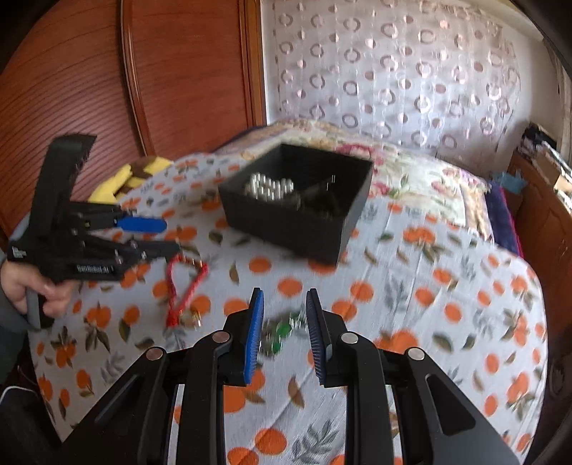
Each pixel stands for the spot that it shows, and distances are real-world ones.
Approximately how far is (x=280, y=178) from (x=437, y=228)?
8.58 inches

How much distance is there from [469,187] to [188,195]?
121.6cm

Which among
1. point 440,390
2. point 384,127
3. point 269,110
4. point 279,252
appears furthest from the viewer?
point 269,110

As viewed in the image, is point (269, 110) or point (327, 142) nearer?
point (327, 142)

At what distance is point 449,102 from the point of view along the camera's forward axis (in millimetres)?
1141

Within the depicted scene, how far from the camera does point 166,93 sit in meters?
0.675

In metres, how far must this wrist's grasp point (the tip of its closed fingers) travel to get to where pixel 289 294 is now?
0.053

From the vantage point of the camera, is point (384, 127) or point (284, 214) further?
point (384, 127)

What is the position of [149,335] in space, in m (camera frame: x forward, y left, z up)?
(0.153, 0.118, -0.082)

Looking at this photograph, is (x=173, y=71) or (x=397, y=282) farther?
(x=173, y=71)

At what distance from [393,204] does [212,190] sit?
0.827 feet

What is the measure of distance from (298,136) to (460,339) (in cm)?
118.4

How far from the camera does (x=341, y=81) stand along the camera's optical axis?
4.995 feet

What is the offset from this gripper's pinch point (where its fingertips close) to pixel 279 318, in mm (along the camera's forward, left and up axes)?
(37, 5, -24)

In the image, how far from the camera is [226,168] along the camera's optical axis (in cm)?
35.0

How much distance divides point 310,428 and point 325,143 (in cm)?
118.5

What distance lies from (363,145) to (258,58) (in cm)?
149.6

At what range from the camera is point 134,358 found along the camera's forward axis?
0.445 feet

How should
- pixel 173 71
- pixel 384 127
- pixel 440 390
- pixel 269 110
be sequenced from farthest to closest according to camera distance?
pixel 269 110
pixel 384 127
pixel 173 71
pixel 440 390

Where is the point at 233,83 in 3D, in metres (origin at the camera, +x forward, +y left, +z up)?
(0.965, 0.285, 0.872)

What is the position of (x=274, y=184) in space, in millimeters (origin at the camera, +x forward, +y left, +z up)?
(245, 12, 65)

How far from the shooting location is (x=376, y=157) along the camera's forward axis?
0.974 metres

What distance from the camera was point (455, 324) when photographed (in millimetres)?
143

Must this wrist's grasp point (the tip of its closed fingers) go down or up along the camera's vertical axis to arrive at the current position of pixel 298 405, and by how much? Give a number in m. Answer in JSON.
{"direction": "down", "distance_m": 0.073}

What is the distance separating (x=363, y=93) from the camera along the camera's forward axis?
1.511 metres

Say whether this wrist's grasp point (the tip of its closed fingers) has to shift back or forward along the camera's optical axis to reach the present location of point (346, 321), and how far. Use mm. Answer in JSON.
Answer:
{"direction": "forward", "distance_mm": 32}

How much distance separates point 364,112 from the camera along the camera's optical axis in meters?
1.635
